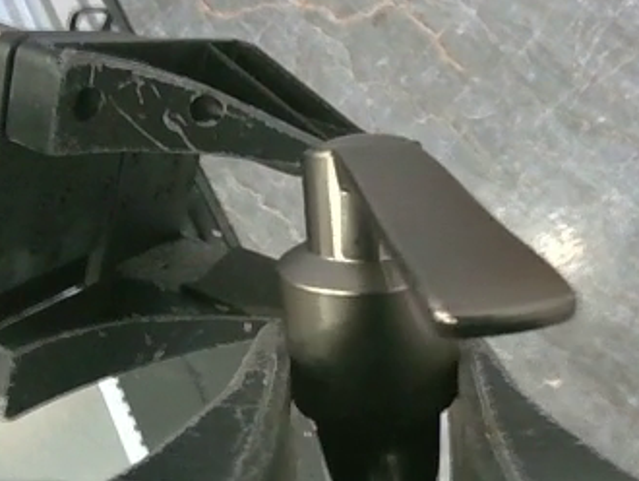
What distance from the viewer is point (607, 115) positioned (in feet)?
1.364

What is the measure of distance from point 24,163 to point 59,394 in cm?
6.0

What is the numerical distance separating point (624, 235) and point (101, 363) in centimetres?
29.7

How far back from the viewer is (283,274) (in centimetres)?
12.2

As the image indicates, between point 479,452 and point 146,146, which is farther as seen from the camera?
point 146,146

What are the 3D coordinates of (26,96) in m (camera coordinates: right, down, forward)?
(-0.060, -0.030, 0.162)

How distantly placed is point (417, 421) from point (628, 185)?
0.331 m

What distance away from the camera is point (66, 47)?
0.548 feet

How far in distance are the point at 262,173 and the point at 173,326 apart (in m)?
0.308

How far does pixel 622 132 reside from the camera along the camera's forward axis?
1.345 feet

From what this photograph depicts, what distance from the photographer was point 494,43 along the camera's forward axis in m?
0.457

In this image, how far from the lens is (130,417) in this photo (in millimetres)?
514

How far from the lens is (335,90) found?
0.502 meters

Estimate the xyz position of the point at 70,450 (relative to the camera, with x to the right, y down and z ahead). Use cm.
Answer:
(-16.8, 14.3, 53.3)

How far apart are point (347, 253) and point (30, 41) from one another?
9.0cm

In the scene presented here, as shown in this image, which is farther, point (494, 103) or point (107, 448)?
point (107, 448)

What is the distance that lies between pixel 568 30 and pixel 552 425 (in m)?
0.394

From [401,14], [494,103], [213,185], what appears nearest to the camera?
[494,103]

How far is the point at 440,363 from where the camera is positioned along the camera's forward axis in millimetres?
117

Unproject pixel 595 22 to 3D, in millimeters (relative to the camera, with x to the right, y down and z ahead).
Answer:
(162, -128, 431)

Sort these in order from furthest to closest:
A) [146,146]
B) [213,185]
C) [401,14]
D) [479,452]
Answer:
[213,185], [401,14], [146,146], [479,452]

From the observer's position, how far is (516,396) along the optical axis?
0.103 meters

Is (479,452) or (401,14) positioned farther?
(401,14)
